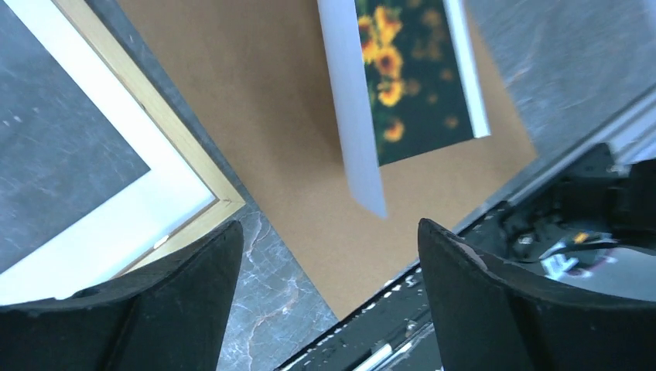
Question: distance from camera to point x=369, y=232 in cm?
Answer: 33.7 cm.

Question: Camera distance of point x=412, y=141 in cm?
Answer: 34.8 cm.

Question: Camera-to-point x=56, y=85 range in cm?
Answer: 25.2 cm.

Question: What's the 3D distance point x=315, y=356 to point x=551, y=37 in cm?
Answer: 45.8 cm.

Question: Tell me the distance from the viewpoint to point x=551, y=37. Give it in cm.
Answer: 40.6 cm.

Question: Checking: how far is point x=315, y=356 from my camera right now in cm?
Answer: 32.5 cm.

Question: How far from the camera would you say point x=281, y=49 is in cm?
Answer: 30.3 cm.

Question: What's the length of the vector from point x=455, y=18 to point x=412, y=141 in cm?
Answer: 14.6 cm.

